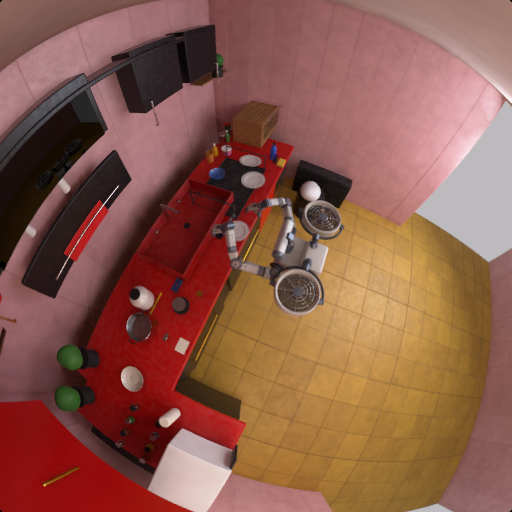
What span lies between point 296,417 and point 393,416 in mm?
1475

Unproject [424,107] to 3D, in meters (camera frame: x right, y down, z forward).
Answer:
(1.908, -1.681, 1.516)

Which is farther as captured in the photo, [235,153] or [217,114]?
[217,114]

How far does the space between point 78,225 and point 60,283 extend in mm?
480

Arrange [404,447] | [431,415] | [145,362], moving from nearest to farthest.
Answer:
[145,362]
[404,447]
[431,415]

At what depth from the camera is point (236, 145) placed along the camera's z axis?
2.57 m

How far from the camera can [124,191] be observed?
193.3cm

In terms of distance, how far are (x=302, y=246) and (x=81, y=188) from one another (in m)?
1.67

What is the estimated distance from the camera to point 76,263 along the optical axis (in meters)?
1.60

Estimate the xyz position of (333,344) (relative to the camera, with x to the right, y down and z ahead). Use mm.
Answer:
(984, 1123, 2484)

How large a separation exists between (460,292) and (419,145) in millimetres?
2917

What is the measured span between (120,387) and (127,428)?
393 millimetres

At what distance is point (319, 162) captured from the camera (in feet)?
9.87

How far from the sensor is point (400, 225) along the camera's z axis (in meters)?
3.27

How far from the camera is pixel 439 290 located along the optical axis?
281.7 cm

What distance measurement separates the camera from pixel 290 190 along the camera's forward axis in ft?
11.30

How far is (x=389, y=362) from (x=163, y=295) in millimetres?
2952

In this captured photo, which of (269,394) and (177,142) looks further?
(177,142)

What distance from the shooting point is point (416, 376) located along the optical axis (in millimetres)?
2253

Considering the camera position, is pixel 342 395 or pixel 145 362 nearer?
pixel 145 362

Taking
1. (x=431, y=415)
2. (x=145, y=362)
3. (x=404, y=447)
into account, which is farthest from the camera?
(x=431, y=415)

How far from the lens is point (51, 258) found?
105.9cm

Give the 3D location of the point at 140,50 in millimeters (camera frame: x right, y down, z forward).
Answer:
(-861, -1532, 929)
